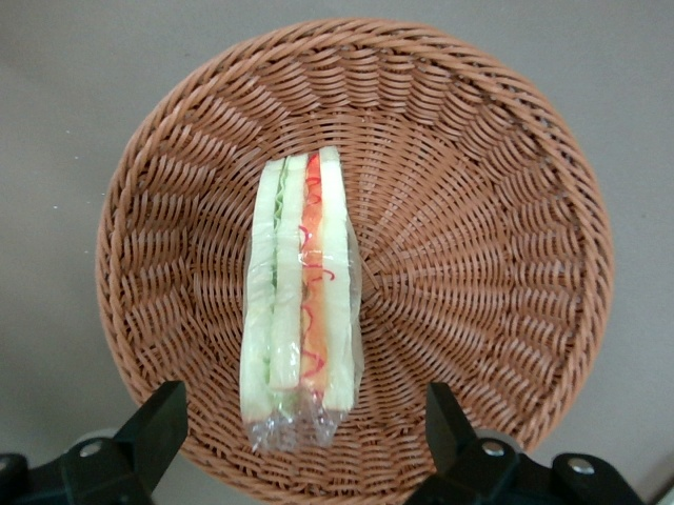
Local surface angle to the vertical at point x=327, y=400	76°
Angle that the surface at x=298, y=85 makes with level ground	62°
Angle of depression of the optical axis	80°
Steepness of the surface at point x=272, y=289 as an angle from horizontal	46°
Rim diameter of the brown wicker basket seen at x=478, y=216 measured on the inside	271 mm
